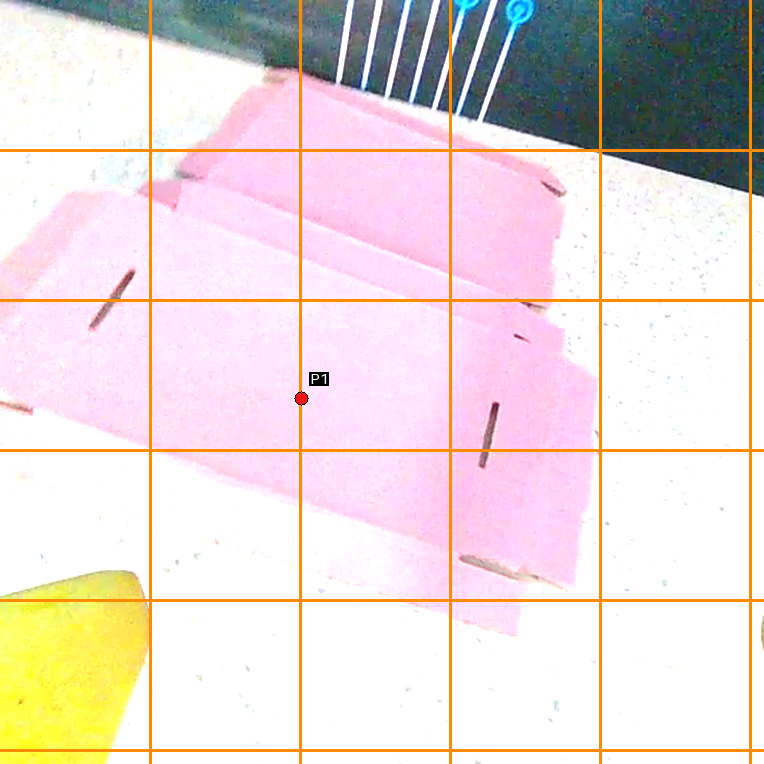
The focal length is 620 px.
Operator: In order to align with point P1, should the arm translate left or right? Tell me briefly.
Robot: That's left.
